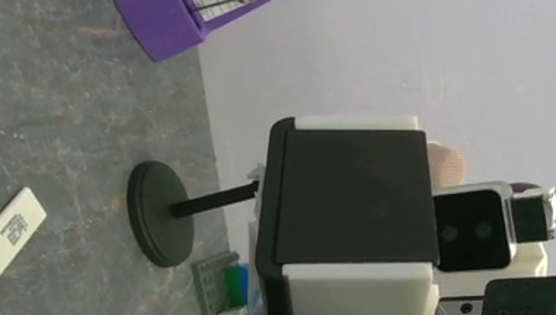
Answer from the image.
(1) Measure the straight-line distance from pixel x=63, y=3 to pixel x=99, y=139. Measure in centimetres.
Solution: Roughly 12.8 centimetres in a straight line.
(2) Which lies at the greater depth: pixel x=406, y=80 or pixel x=336, y=219?
Solution: That's pixel x=406, y=80.
(3) How do pixel x=373, y=292 and pixel x=495, y=2 compare, which is closer to the camera?
Solution: Pixel x=373, y=292 is in front.
